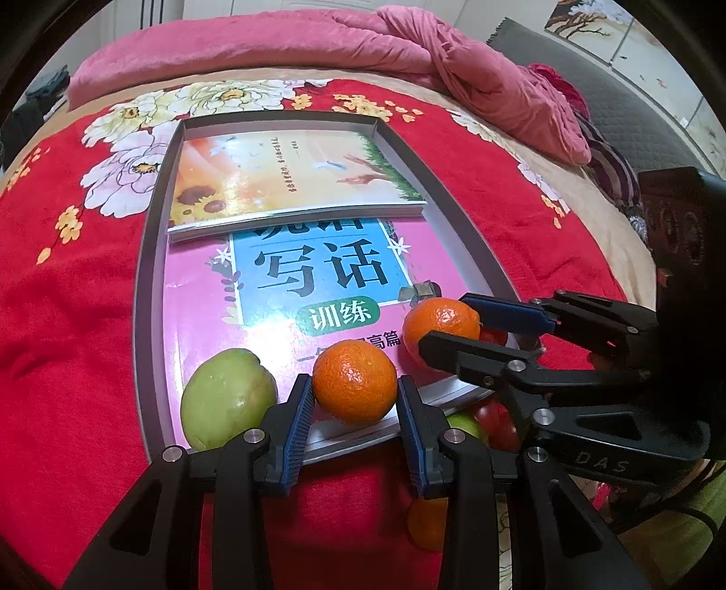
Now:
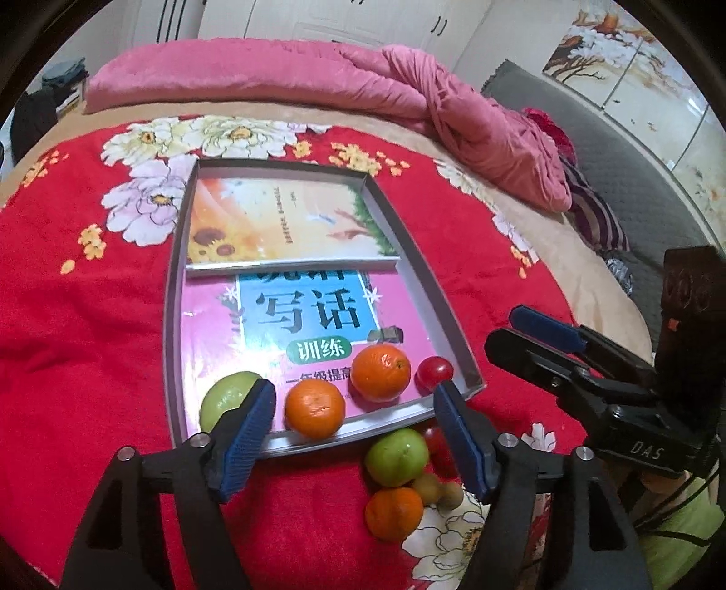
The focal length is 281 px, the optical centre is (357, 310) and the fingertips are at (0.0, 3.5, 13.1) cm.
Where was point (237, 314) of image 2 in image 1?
[231, 280]
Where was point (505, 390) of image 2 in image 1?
[559, 356]
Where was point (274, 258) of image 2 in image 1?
[275, 208]
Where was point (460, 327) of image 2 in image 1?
[508, 278]
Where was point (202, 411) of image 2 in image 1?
[183, 406]
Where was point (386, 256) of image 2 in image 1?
[410, 201]
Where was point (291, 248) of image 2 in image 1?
[296, 197]
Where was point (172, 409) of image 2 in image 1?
[145, 405]
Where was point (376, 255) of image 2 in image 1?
[399, 199]
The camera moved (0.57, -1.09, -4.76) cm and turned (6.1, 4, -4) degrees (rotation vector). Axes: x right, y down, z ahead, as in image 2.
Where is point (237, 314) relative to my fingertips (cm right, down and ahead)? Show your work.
In image 1: (231, 280)
Lens distortion: small
With the camera's turn undone = (231, 280) rotated by (-6.1, -4, 4) degrees = (209, 300)
Disparity in x = 209 - 237 = -28 px
Pixels from centre = 209 - 357 = -148 px
Depth = (focal length * move right - pixels from centre * move ahead) / disparity = (281 * 0.57 - (-148) * (-4.76)) / (-28) = (160.17 - 704.48) / (-28) = -544.31 / (-28) = 19.4 cm
Right of the camera ~ -8.9 cm
Down from the camera ~ 0.3 cm
From the fingertips = (right, down, depth) - fingertips = (-8.9, 0.3, 19.4) - (0.0, 3.5, 13.1) = (-8.9, -3.2, 6.3) cm
Would closing now pinch that exact spot? no
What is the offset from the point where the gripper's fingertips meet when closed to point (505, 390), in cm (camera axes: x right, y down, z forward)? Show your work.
In image 1: (559, 356)
Lens distortion: too large to triangulate
Estimated depth ~ 25.2 cm
Right of the camera ~ 15.3 cm
Down from the camera ~ 8.2 cm
From the fingertips = (right, down, depth) - fingertips = (15.3, 8.2, 25.2) - (0.0, 3.5, 13.1) = (15.3, 4.7, 12.1) cm
Would closing now pinch that exact spot? no
